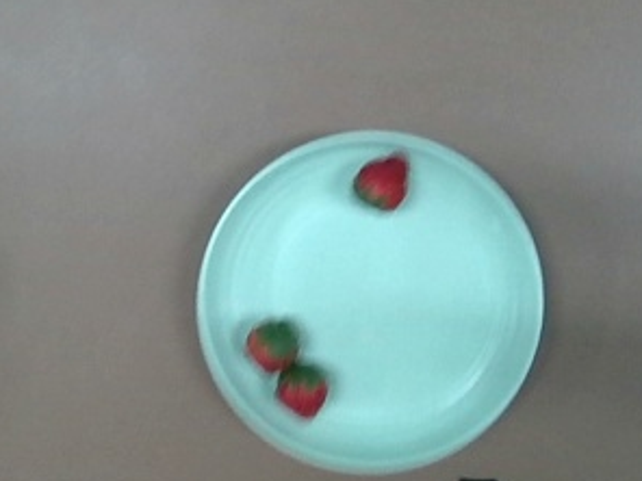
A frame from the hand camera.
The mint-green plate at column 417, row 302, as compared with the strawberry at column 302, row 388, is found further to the right in the image.
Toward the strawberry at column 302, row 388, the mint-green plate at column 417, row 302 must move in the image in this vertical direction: down.
